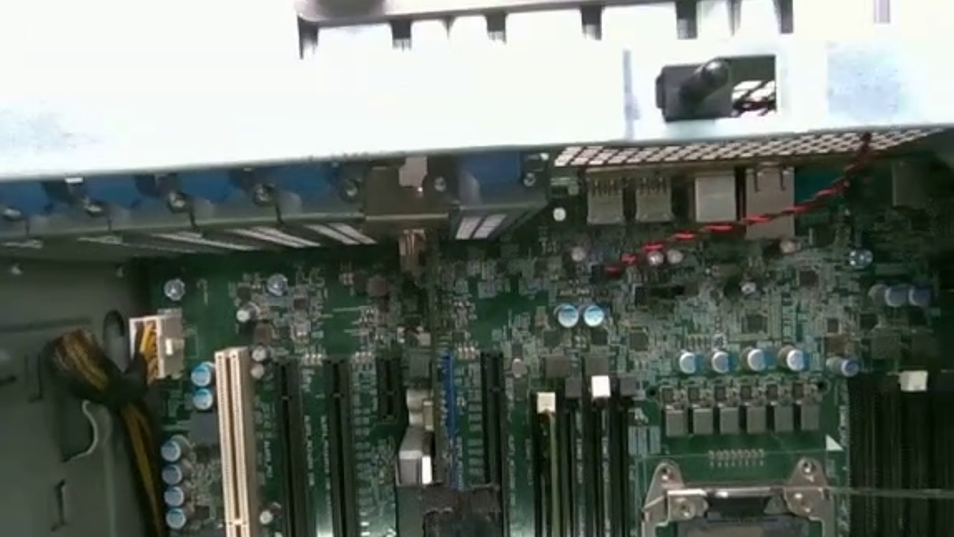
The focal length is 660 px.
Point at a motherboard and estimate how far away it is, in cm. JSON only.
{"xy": [572, 384], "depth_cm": 24.1}
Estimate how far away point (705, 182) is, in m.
0.226
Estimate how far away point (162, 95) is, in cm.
10.9
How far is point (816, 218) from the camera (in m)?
0.251
